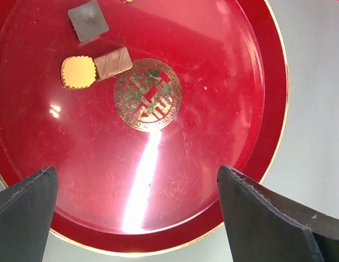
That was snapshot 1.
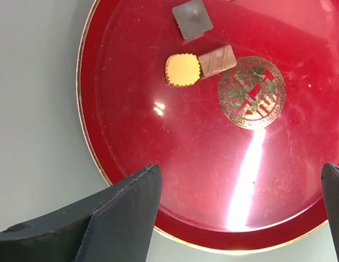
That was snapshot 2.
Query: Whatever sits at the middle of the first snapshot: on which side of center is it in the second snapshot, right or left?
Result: Right
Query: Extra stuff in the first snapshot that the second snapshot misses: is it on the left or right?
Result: Right
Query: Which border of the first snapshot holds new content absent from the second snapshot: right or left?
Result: Right
